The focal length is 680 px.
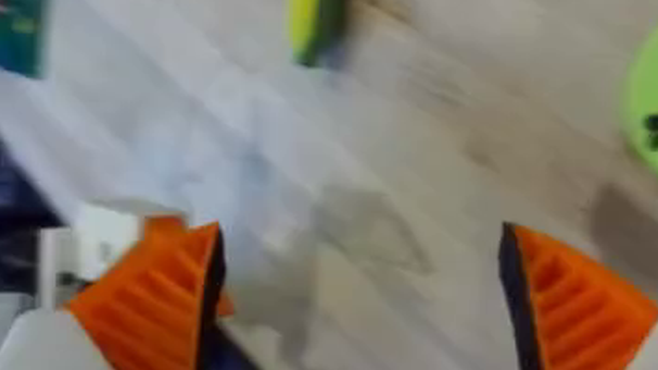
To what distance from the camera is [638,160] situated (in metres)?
0.335

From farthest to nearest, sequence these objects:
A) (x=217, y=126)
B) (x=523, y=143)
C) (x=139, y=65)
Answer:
(x=139, y=65) → (x=217, y=126) → (x=523, y=143)

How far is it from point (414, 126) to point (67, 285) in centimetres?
22.1

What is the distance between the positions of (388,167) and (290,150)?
9.2 cm

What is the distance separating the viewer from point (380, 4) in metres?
0.442

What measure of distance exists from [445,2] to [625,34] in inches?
4.38

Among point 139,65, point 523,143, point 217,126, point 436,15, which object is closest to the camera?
point 523,143

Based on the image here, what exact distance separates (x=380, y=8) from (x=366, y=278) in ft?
0.586

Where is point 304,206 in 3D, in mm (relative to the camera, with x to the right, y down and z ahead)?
(-17, 16, 495)

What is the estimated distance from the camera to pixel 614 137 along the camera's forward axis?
0.342 m

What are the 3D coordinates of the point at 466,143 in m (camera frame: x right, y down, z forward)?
(0.082, -0.025, 0.402)

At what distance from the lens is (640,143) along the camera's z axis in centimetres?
31.4

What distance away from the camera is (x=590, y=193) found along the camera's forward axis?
0.352 metres

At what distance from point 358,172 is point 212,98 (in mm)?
167

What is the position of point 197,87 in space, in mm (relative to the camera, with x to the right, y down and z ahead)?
(-109, -81, 576)

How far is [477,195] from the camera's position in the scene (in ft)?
1.306

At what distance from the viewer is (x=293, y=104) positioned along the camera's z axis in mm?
499

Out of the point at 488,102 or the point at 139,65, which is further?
the point at 139,65

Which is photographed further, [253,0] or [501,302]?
[253,0]

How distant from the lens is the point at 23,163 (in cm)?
80.3

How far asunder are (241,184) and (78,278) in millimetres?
201

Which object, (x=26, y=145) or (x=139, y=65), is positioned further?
(x=26, y=145)

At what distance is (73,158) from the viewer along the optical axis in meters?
0.721
